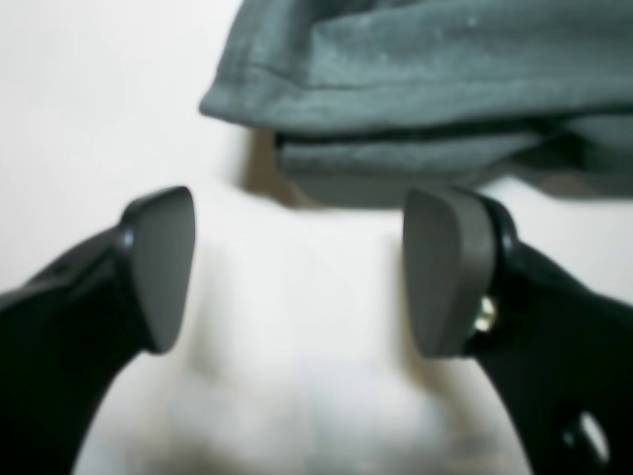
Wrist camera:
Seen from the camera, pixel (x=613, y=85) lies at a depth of 118 mm.
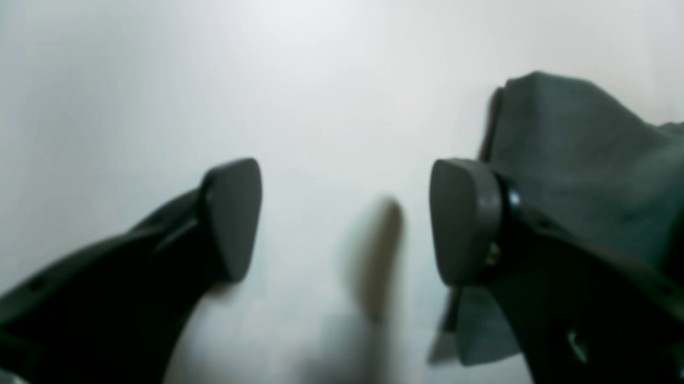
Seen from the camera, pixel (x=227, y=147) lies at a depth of 114 mm.
